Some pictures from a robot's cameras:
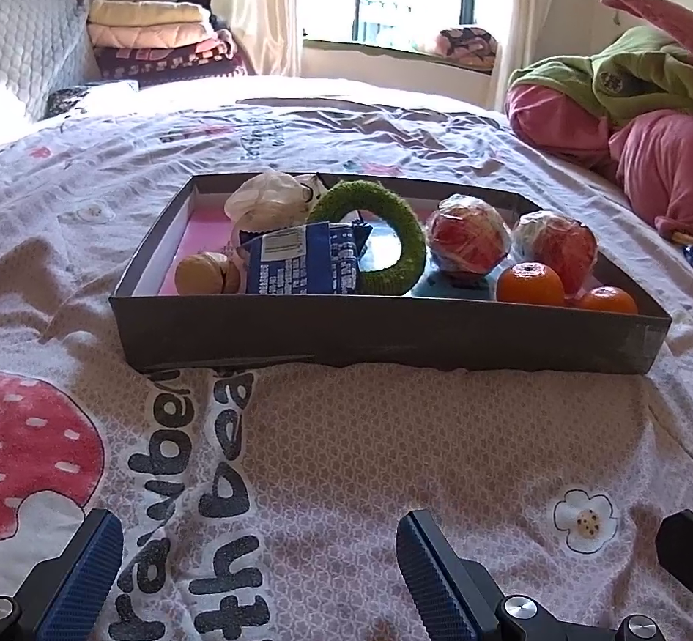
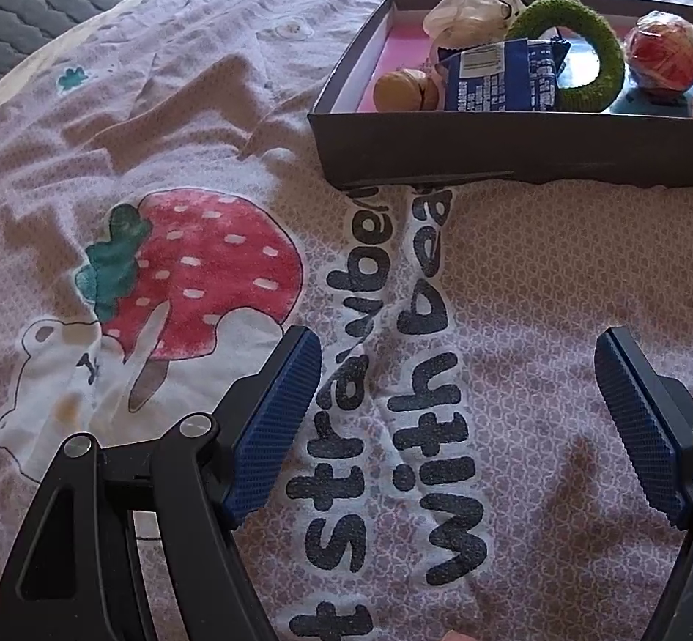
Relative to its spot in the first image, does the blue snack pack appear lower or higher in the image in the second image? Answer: Higher
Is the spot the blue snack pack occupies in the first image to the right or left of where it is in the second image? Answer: Left
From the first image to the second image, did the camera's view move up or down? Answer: Down
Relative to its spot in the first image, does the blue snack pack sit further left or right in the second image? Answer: Right
